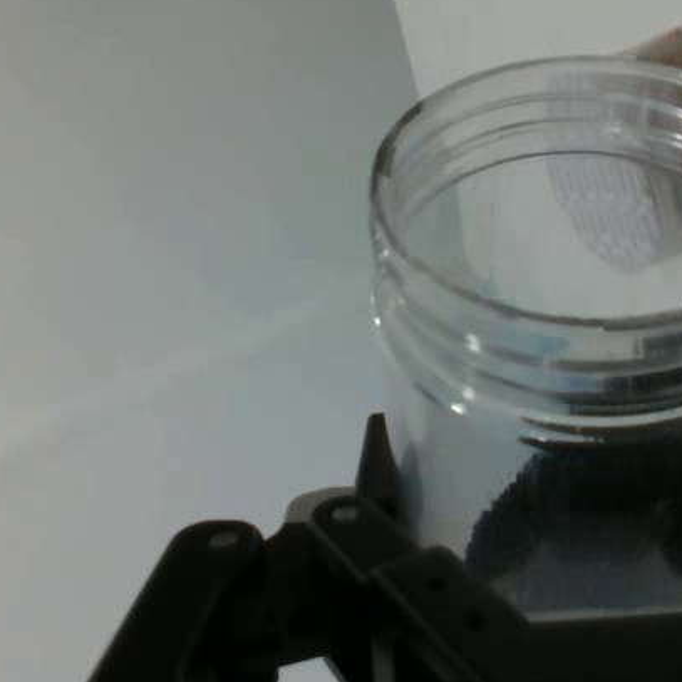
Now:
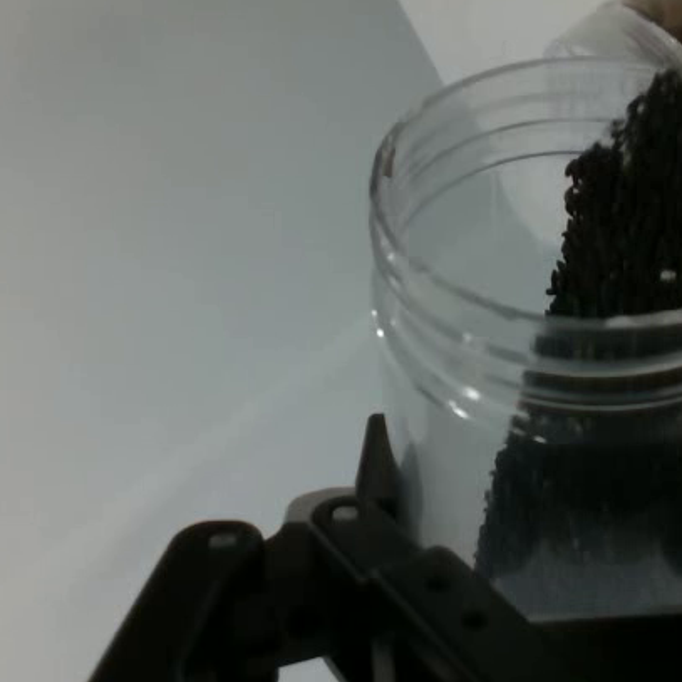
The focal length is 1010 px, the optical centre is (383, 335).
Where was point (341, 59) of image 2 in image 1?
[327, 53]
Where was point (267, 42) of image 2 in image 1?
[260, 16]
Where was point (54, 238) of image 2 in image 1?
out of view
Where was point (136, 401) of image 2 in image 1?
[34, 336]
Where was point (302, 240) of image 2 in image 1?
[243, 219]
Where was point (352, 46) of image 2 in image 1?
[341, 44]
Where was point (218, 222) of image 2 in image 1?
[165, 178]
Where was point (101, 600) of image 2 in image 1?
out of view
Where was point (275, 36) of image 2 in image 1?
[269, 12]
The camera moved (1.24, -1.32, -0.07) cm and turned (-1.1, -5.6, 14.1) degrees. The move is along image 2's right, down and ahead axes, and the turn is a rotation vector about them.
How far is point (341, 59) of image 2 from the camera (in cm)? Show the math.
Same point in image 1: (327, 53)
Lens distortion: small
Without the rotation = (327, 53) rotated by (1.1, 5.6, -14.1) degrees = (355, 43)
Parallax in y = 43 - 59 = -16 px
Pixels from centre = 43 - 335 = -292 px
Depth = (focal length × move down - pixels from centre × move ahead) / parallax = (1010 × (-1.32) - (-292) × (-0.07)) / (-16) = (-1333.2 - 20.44) / (-16) = -1353.64 / (-16) = 84.6 cm
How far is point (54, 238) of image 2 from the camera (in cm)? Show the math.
Same point in image 1: out of view, so can't triangulate
Depth by eye ≈ 79.3 cm
